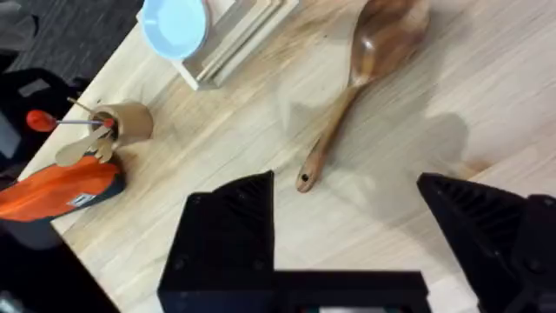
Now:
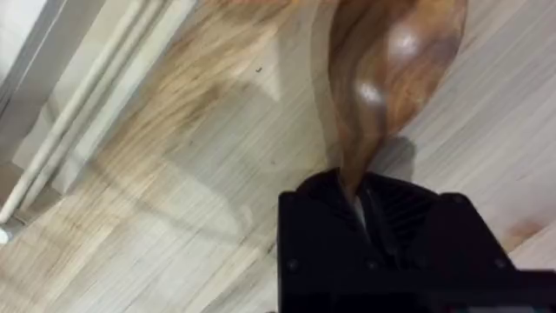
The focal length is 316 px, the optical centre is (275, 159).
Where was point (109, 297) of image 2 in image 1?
[219, 154]
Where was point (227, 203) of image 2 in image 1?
[293, 109]
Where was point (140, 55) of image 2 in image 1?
[271, 20]
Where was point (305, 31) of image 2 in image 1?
[353, 19]
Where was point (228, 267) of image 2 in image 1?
[286, 149]
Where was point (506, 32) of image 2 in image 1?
[467, 31]
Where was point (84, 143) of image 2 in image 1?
[235, 60]
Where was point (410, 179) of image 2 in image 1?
[401, 113]
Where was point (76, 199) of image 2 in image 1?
[221, 92]
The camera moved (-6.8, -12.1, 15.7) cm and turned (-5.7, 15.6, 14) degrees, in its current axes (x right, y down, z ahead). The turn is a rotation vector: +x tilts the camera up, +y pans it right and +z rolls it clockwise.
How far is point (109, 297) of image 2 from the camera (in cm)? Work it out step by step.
Match in image 1: (219, 154)
Lens distortion: small
Without the rotation = (219, 154) rotated by (5.7, -15.6, -14) degrees = (120, 147)
Shift in y = 147 - 297 = -150 px
Pixels from centre = 147 - 159 = -12 px
Depth = (focal length * move down - pixels from centre * move ahead) / shift = (316 * (-12.1) - (-12) * 15.7) / (-150) = (-3823.6 - (-188.4)) / (-150) = -3635.2 / (-150) = 24.2 cm
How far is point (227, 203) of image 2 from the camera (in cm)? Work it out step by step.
Match in image 1: (293, 109)
Lens distortion: small
Without the rotation = (293, 109) rotated by (5.7, -15.6, -14) degrees = (189, 82)
Shift in y = 82 - 203 = -121 px
Pixels from centre = 82 - 159 = -77 px
Depth = (focal length * move down - pixels from centre * move ahead) / shift = (316 * (-12.1) - (-77) * 15.7) / (-121) = (-3823.6 - (-1208.9)) / (-121) = -2614.7 / (-121) = 21.6 cm
